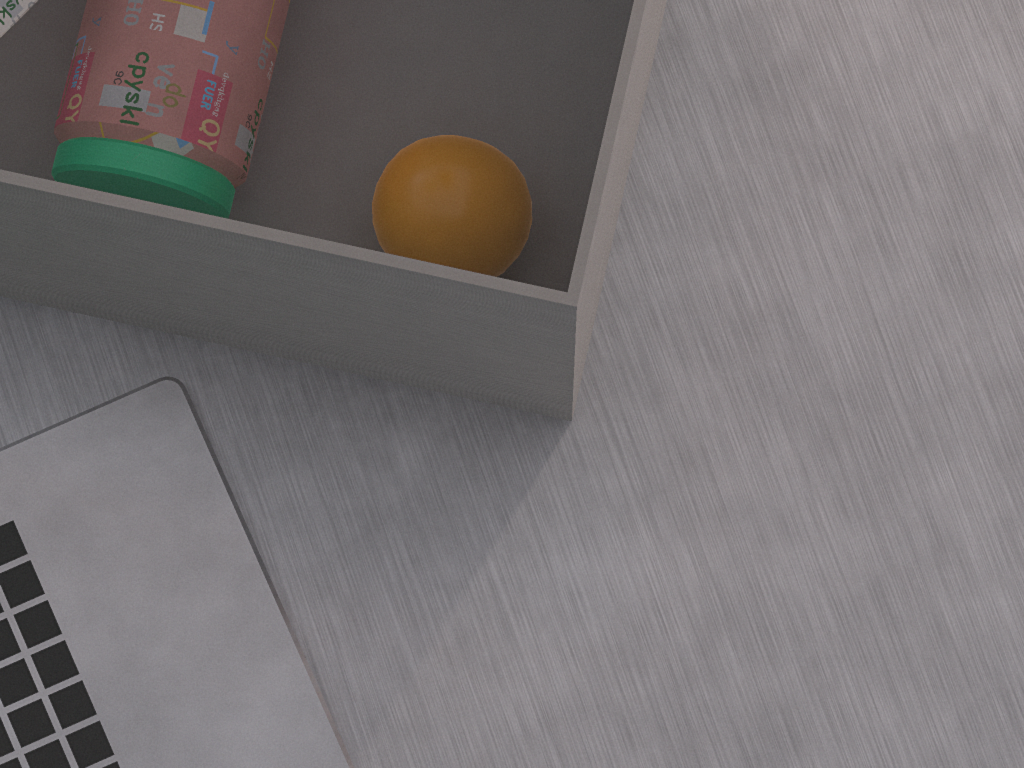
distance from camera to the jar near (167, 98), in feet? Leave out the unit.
5.6

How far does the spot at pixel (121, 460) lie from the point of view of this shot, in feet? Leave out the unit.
5.8

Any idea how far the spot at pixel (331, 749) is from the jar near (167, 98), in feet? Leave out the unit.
0.9

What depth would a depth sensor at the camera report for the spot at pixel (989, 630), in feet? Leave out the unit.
5.8

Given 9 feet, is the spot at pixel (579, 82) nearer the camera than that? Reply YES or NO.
YES.

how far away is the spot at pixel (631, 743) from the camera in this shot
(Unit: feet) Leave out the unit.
5.7

